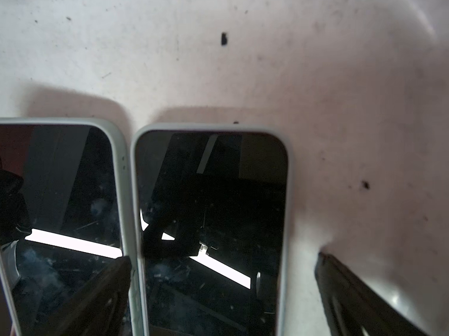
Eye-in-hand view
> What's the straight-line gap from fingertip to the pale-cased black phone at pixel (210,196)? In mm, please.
33 mm.
